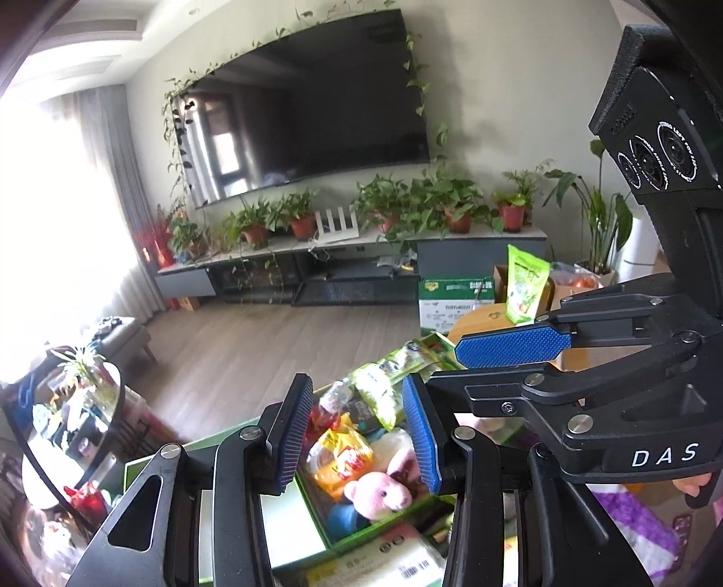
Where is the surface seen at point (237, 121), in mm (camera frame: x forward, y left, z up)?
(1295, 743, 1139)

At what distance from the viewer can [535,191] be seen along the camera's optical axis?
116.6 centimetres

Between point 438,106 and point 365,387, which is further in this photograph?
point 438,106

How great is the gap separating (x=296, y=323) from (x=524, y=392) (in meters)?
1.574

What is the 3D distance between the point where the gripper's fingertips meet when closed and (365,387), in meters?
0.227

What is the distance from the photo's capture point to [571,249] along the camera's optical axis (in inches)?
49.42

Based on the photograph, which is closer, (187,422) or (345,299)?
(187,422)

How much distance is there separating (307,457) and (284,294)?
1469mm

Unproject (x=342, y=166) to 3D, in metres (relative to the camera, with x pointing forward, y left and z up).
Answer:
(1.364, 0.094, 0.765)

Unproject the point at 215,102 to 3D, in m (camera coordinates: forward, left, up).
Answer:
(1.233, 0.919, 1.314)

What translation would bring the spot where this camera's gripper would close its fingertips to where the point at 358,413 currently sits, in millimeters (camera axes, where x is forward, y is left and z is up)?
(201, 2, -95)

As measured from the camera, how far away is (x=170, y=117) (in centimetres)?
127.0

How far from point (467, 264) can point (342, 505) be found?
4.131ft

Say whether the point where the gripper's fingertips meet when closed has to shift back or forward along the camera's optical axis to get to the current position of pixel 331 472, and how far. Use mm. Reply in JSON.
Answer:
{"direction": "forward", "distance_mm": 131}

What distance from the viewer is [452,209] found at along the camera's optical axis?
115.1 centimetres

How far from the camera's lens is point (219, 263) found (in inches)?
65.58

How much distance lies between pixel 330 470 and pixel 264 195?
65.26 inches

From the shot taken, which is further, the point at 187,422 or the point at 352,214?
the point at 352,214

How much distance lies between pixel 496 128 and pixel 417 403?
5.123 feet

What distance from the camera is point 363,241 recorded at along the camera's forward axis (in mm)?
1384

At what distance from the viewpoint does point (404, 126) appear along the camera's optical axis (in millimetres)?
1162

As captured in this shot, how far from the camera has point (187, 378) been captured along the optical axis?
1.327m

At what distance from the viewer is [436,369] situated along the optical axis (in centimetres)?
34.4

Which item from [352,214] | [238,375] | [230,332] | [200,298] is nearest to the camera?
[238,375]

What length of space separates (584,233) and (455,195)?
88.2 cm

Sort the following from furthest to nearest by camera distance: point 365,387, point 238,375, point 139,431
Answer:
point 238,375
point 139,431
point 365,387

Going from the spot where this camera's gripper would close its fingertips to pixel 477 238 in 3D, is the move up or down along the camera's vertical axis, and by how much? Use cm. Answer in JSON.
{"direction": "up", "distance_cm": 36.6}
